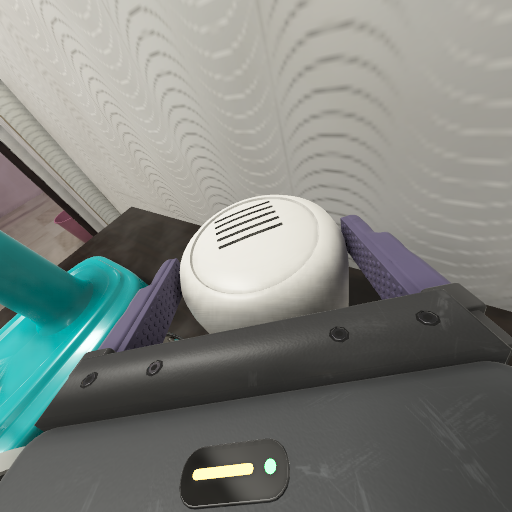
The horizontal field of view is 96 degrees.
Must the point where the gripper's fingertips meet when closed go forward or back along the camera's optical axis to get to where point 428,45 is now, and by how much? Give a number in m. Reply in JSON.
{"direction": "forward", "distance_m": 0.034}

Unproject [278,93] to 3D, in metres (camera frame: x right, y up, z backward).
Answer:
(0.029, 0.208, -0.291)

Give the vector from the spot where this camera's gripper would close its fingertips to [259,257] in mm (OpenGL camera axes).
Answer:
(0, -4, 34)

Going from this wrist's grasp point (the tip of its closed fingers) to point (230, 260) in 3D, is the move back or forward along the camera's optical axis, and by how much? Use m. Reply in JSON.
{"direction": "back", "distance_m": 0.029}

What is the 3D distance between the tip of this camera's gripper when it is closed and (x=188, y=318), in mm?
158

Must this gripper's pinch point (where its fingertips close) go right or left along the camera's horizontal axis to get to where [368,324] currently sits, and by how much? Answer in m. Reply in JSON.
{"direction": "right", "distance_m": 0.026}

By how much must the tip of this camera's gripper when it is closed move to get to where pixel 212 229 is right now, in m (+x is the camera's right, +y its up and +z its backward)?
(-0.030, 0.014, 0.004)

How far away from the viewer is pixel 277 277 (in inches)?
4.31

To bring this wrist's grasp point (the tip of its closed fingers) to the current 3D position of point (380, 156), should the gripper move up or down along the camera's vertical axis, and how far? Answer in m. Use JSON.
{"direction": "up", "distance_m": 0.115}

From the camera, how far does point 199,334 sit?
0.812 feet

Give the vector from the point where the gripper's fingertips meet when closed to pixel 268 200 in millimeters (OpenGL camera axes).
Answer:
(7, 34, -1)

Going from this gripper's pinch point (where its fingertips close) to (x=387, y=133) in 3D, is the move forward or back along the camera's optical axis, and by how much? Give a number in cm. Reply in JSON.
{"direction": "forward", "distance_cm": 9.6}

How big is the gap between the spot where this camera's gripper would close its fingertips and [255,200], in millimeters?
37

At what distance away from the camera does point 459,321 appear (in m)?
0.05

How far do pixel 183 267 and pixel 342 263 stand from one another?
90mm

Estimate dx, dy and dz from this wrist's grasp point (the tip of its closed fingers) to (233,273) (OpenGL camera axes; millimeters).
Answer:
(-13, -12, 35)

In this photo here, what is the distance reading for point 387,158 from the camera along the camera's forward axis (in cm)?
26.7

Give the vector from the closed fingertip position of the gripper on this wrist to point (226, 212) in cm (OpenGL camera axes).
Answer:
(-2.2, 2.7, -0.6)

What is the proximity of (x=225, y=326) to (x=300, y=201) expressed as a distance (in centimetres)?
8.8

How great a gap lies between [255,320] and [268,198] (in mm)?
87
